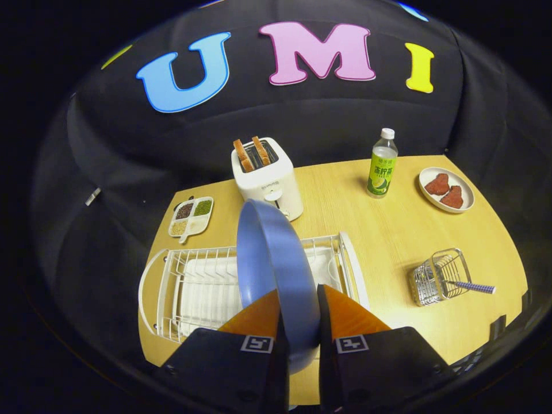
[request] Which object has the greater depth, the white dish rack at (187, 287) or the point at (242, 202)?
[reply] The point at (242, 202)
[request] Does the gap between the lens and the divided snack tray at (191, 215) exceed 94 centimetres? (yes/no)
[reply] No
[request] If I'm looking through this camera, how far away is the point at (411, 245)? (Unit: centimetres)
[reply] 33.2 centimetres
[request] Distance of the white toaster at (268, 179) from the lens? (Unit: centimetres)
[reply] 35.2 centimetres
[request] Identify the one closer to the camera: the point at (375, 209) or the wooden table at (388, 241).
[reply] The wooden table at (388, 241)
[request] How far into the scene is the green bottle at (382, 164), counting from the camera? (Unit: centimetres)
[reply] 37.1 centimetres
